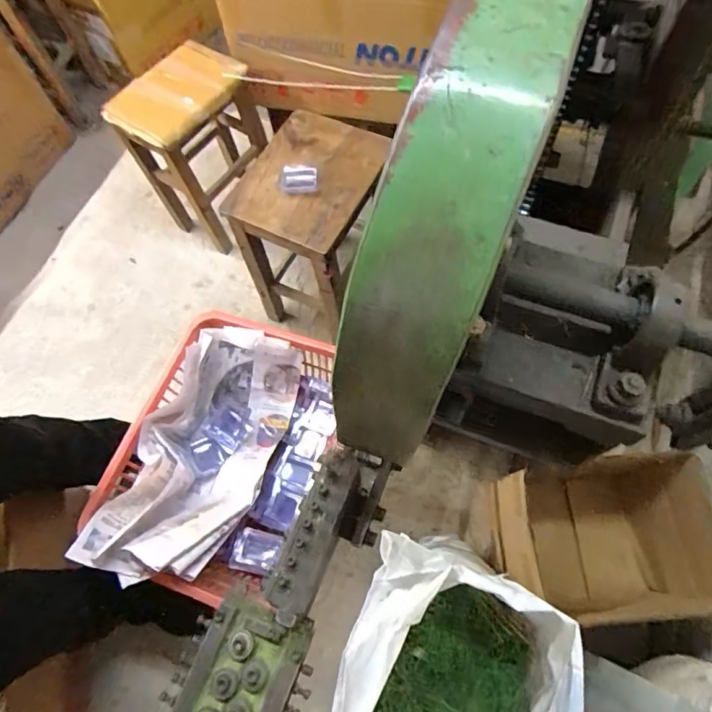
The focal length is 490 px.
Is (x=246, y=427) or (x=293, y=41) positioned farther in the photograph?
(x=293, y=41)

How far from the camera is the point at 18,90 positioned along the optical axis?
1.62 metres

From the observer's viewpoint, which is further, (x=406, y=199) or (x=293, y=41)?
(x=293, y=41)

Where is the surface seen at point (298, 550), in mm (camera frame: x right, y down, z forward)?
(-51, 171, 430)

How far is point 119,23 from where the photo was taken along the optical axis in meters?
1.81

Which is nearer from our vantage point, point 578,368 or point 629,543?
point 578,368

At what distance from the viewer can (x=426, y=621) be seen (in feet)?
2.58

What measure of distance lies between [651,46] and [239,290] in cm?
111.9

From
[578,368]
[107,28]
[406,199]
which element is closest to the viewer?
[406,199]

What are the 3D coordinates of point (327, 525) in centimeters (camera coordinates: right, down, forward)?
(-2.6, 15.5, 44.7)

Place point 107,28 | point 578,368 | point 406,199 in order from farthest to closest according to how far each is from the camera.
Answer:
point 107,28
point 578,368
point 406,199

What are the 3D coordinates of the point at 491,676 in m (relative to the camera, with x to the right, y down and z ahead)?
(0.204, 0.480, 0.732)

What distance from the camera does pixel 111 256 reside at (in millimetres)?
1620

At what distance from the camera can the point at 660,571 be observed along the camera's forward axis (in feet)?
3.42

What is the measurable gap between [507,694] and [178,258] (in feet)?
4.71

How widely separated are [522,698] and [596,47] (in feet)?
3.67

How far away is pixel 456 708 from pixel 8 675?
61.3 centimetres

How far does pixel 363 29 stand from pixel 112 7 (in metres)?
1.25

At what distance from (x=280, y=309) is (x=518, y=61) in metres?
1.19

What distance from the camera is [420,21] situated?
1.08 m

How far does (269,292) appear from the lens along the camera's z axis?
4.276ft

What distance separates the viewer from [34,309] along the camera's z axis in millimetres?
1546

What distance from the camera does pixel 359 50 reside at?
1.19 meters
